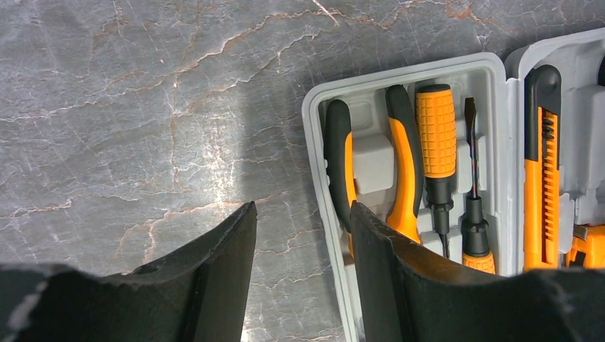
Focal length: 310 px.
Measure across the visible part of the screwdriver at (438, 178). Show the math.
True size ≈ 10.3 cm
Endpoints: (434, 84), (441, 241)
Size in pixels = √((441 - 434)² + (241 - 84)²) = 157 px
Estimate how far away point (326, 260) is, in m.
0.222
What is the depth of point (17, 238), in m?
0.193
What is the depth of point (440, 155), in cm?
18.5
